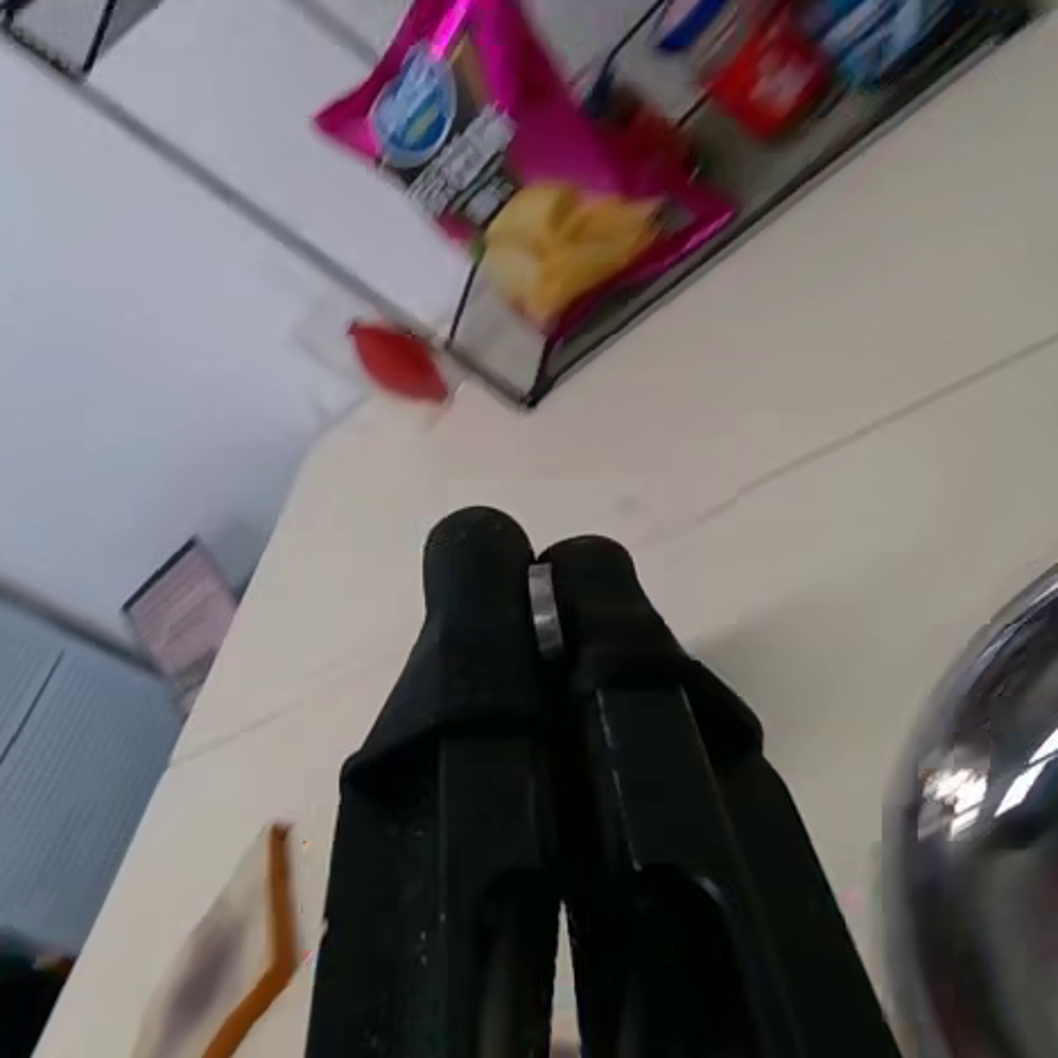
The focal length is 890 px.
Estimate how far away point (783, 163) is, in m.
0.431
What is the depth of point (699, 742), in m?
0.065
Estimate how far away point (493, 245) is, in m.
0.477
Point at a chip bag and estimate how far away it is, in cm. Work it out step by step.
Position in the image: (570, 215)
Edges: (398, 35), (657, 274)
Apparent size = sqrt((657 - 398)^2 + (274 - 35)^2) = 352 px
Physical size ≈ 18.2 cm
Distance from the camera = focal length * physical size / apparent size = 890 * 18.2 / 352 = 46.0 cm
